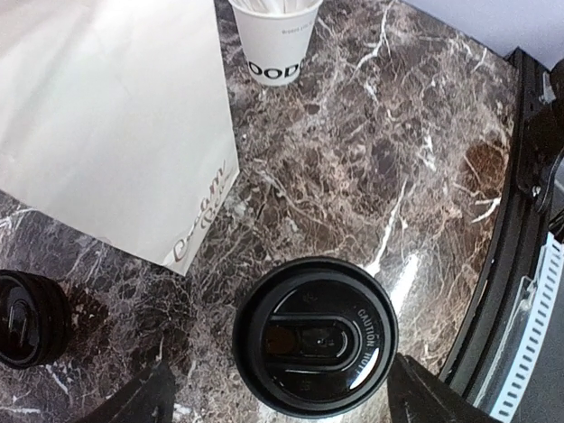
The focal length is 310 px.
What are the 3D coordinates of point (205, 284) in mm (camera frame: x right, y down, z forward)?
(-67, 64, 262)

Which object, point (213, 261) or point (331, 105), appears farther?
point (331, 105)

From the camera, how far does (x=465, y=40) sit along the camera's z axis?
0.379 m

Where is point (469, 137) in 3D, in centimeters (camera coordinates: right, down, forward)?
(22.6, -8.9, 32.0)

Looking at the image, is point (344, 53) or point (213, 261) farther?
point (344, 53)

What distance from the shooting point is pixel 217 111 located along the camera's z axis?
0.177 m

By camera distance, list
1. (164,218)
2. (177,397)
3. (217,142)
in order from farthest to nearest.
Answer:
(177,397) > (217,142) > (164,218)

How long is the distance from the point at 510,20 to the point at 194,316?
640 mm

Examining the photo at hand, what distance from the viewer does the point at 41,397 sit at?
0.706ft

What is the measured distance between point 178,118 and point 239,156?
0.164m

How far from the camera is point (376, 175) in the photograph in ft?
0.981

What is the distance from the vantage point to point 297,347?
0.457 ft

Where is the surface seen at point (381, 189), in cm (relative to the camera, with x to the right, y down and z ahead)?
(9.8, -2.1, 29.5)

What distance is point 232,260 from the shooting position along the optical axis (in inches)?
10.63

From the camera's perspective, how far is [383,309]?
146 millimetres

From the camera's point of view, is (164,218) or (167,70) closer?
(167,70)

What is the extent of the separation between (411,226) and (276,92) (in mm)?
201

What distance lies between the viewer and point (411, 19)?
15.07 inches

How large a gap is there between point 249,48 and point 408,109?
0.624ft

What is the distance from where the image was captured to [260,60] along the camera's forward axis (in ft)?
0.948

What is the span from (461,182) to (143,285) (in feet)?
1.120

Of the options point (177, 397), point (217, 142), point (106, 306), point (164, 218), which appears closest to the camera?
point (164, 218)

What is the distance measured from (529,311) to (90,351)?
461mm
